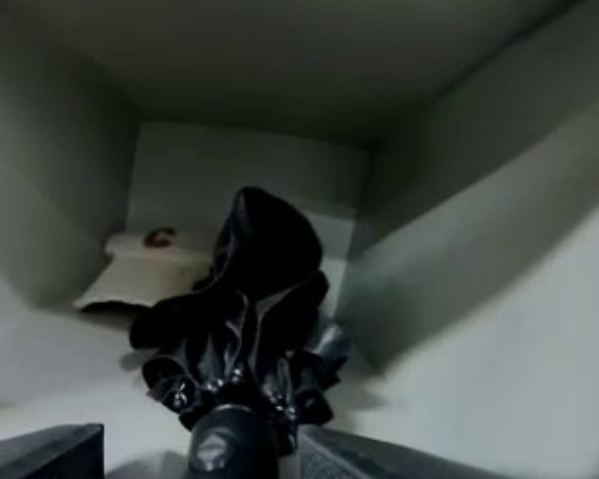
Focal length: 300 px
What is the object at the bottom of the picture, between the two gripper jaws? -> It is the dark handle of a folded umbrella.
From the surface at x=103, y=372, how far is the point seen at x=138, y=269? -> ~13.2 cm
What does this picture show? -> A dim, pale box-like compartment holds a folded black umbrella with its handle toward the camera, a white cap-like item with a dark reddish letter C lies behind it, and dark gripper jaws show at the bottom edge.
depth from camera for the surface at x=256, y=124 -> ~37.6 cm
